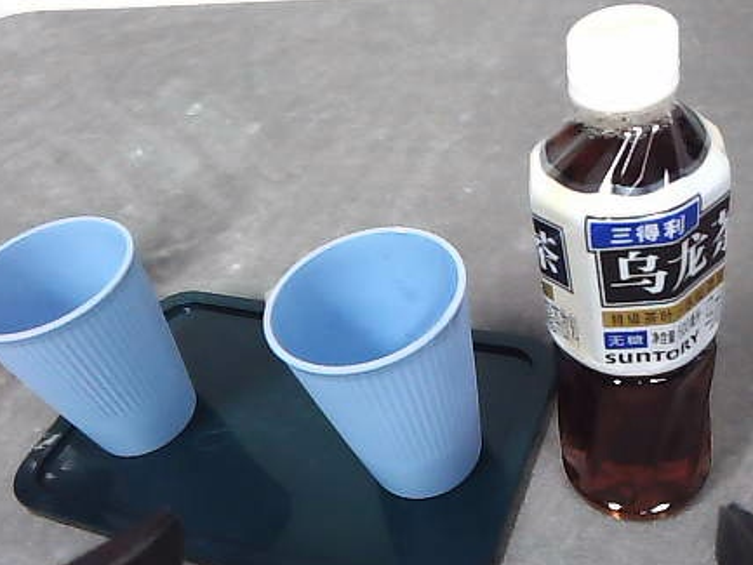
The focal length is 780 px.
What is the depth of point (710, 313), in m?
0.259
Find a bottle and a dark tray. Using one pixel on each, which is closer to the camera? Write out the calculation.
Bottle: at (630, 181), depth ≈ 21.9 cm
Dark tray: at (279, 505), depth ≈ 37.6 cm
Compare the depths: 21.9 < 37.6
Closer: bottle
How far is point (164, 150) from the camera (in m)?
0.633
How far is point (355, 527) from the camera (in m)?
0.359
